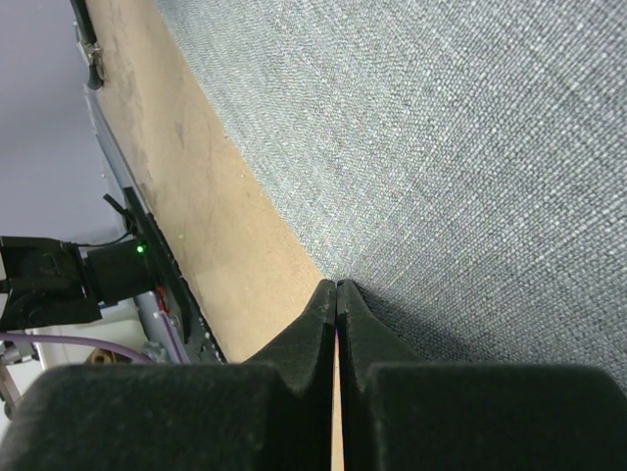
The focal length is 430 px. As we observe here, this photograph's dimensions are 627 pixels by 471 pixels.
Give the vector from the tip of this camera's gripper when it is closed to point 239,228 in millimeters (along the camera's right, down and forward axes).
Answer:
(-49, -22, 92)

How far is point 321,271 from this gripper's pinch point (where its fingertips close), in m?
0.012

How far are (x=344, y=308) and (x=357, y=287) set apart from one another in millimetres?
21

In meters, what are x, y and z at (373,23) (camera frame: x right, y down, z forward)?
(0.015, -0.051, 0.102)

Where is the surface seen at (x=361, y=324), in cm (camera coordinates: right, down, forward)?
(1.1, 2.1, 9.8)

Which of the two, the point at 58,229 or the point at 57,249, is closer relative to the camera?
the point at 57,249

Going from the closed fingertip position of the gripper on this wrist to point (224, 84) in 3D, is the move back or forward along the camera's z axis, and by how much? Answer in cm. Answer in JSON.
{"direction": "forward", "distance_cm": 4.3}

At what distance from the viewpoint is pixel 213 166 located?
248 mm

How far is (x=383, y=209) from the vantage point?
11.9 cm

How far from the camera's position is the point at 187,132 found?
0.272 m

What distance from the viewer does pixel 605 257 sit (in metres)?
0.069

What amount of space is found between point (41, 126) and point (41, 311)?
33.6 cm

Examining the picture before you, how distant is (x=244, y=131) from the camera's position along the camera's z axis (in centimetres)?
18.7

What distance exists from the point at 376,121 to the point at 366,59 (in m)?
0.015

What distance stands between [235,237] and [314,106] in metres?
0.132

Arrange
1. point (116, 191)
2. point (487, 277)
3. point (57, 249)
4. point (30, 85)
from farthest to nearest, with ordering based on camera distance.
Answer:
point (116, 191) → point (30, 85) → point (57, 249) → point (487, 277)

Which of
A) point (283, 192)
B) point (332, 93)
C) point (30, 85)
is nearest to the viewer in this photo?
point (332, 93)

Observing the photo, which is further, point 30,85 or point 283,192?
point 30,85

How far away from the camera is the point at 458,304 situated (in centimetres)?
10.3

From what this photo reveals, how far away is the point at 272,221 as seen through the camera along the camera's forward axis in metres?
0.197

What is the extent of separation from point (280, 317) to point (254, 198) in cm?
6.4

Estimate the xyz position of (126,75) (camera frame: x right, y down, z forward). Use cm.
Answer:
(-16.0, -13.8, 37.8)

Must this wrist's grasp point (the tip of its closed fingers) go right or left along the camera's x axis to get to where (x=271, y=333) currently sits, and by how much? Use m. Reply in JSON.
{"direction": "left", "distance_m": 0.032}

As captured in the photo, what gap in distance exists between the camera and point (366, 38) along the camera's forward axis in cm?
10.5

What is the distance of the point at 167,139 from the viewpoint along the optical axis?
0.325 meters

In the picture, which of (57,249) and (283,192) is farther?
(57,249)

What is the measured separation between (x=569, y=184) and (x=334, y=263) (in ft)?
0.292
